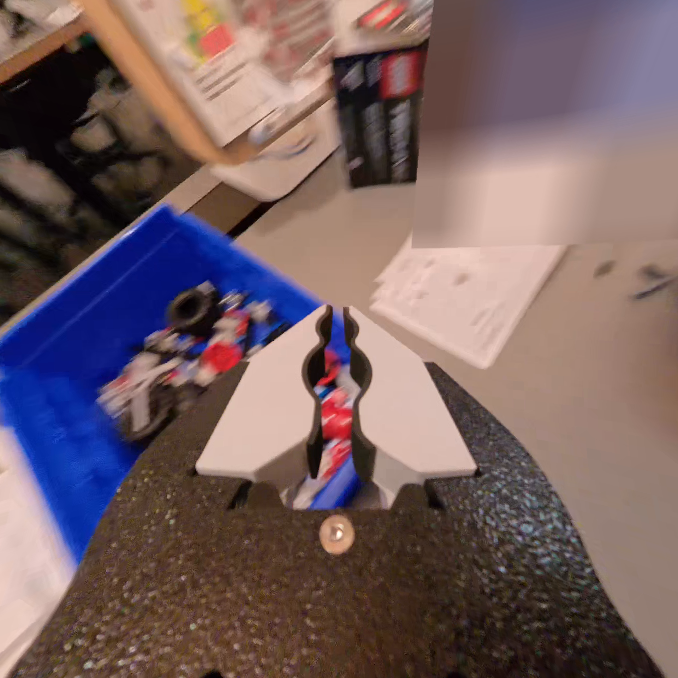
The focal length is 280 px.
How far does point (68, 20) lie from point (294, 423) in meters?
1.622

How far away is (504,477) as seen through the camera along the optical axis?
6.3 centimetres

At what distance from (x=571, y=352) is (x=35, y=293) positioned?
7.371 feet

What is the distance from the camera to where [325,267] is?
34.0cm

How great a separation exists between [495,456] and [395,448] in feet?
0.077

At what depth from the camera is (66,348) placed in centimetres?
27.6

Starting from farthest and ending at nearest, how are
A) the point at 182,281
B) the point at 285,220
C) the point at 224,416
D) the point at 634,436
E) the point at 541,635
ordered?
the point at 285,220
the point at 182,281
the point at 634,436
the point at 224,416
the point at 541,635

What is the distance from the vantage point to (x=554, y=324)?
265mm

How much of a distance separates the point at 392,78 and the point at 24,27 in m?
1.524

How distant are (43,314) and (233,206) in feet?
0.853

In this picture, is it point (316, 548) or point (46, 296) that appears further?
point (46, 296)

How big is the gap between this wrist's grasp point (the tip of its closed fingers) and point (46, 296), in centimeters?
48.7

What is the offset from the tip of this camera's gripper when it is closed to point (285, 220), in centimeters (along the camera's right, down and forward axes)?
(-7.2, -14.6, 23.1)

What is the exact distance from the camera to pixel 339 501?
194mm

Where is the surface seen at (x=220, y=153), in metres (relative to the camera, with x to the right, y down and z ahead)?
(-0.121, -0.190, 0.292)

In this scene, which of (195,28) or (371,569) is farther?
(195,28)

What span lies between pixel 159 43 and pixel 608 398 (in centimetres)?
47.9

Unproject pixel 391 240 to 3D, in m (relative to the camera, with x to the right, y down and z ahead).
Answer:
(0.063, -0.117, 0.338)

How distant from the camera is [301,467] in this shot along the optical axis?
71 millimetres

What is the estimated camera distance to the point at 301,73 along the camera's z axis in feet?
0.981

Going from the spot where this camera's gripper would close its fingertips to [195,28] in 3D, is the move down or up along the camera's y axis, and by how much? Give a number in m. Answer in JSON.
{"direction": "up", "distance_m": 0.258}

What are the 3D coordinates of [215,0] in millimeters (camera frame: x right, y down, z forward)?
(-109, -297, 250)

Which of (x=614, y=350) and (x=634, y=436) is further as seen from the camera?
(x=614, y=350)

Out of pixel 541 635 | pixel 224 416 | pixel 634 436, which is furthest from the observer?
pixel 634 436

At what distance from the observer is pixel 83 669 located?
0.120 ft

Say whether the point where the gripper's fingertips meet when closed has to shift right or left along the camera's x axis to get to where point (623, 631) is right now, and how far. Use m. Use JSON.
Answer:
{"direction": "right", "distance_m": 0.043}

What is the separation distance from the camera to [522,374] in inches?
9.92
